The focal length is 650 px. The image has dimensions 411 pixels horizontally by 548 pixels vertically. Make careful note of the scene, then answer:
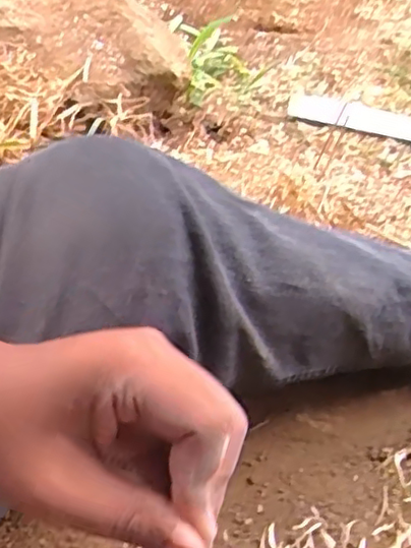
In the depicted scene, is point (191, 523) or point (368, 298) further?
point (368, 298)

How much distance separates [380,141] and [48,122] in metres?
0.676

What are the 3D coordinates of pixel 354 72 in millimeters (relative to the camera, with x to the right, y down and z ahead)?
(322, -436, 1375)

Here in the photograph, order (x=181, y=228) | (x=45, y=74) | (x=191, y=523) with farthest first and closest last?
(x=45, y=74) → (x=181, y=228) → (x=191, y=523)

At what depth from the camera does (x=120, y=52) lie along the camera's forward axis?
859 millimetres

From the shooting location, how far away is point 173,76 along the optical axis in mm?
899

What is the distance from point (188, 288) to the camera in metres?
0.459

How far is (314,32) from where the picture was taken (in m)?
1.574

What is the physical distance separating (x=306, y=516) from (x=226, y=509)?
0.068 m

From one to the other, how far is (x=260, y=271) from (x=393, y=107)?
962 millimetres

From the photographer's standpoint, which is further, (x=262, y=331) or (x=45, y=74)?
(x=45, y=74)

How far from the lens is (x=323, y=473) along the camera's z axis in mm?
584

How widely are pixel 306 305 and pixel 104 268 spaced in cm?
18.2

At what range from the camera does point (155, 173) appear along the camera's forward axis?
1.483 ft

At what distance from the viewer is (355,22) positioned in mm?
1813

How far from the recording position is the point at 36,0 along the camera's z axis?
36.32 inches

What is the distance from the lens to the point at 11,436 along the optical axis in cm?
25.1

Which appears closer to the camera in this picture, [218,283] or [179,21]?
[218,283]

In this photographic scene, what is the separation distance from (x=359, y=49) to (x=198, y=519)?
1.474 metres

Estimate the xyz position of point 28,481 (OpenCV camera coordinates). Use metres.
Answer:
(-0.066, 0.077, 0.248)

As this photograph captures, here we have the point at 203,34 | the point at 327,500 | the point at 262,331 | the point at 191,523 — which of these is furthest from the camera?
the point at 203,34

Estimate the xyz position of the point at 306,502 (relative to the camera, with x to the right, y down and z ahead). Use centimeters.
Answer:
(8.7, 19.7, 55.9)

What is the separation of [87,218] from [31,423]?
0.194 metres
